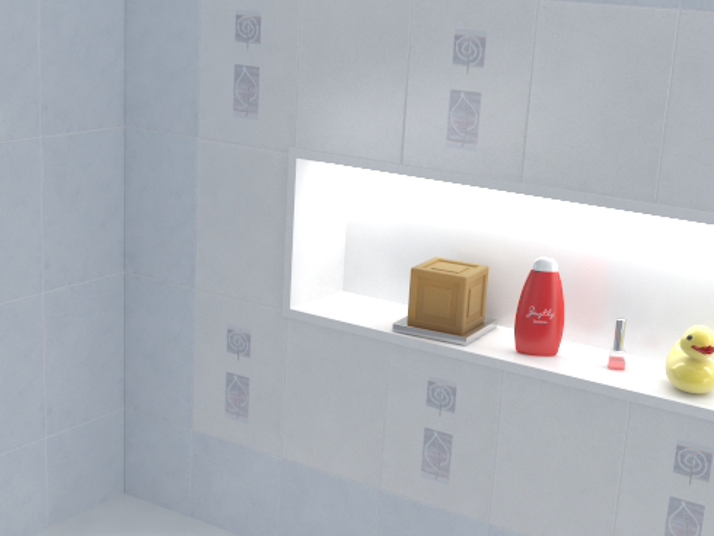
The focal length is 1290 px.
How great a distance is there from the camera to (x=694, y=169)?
7.16 feet

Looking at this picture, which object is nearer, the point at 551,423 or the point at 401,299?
the point at 551,423

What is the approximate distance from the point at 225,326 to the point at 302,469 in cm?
35

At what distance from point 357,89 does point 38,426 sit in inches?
40.2

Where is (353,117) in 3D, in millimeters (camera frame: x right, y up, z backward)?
(-8, 292, -2536)

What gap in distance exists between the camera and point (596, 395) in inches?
92.6

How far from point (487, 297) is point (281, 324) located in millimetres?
434

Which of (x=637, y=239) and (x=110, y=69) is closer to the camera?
(x=637, y=239)

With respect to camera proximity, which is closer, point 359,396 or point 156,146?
point 359,396

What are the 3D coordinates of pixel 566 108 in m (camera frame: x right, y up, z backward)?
(0.36, 0.28, -2.29)

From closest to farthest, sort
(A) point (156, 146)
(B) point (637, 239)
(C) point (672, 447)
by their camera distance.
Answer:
(C) point (672, 447) → (B) point (637, 239) → (A) point (156, 146)

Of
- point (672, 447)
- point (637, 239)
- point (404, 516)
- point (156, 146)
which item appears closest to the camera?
point (672, 447)

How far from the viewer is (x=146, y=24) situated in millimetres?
2783

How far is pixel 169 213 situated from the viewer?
2.84 meters

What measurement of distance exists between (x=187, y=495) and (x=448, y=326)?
0.82 metres

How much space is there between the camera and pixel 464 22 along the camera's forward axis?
2.37 metres

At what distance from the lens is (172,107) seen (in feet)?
9.13

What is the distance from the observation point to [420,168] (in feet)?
8.09

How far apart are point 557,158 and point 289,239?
24.4 inches

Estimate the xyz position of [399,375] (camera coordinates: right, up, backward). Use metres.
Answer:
(0.09, -0.21, -2.58)

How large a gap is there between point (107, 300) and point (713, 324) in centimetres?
132

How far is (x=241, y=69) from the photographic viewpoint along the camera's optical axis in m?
2.66

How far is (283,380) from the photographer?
2747 mm
